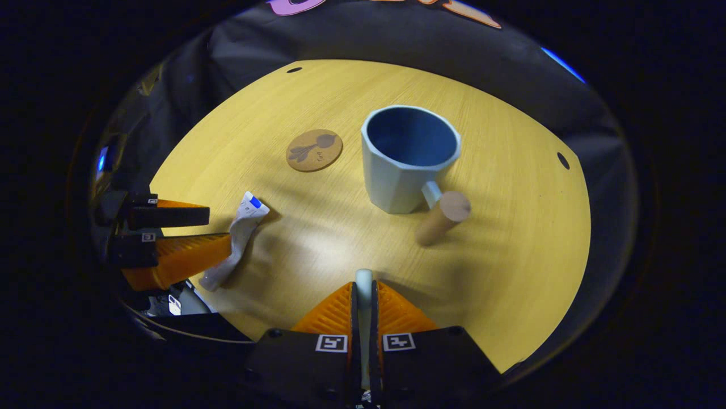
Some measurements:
> Which lies at the greater depth: the toothpaste at (238, 238) or the round cork coaster at (313, 150)?
The round cork coaster.
> How far away from the viewer does the spot at (335, 200) sit?
8.5 inches.
> So which is further, the thin white toothbrush at (363, 284) or the pale blue cup at (408, 156)?
The pale blue cup.
> How far apart, point to point, are the pale blue cup at (408, 156) and the thin white toothbrush at (363, 284)?
6.2 inches.
> Where along the depth axis is the spot at (237, 135), counting from the camera?
10.9 inches.
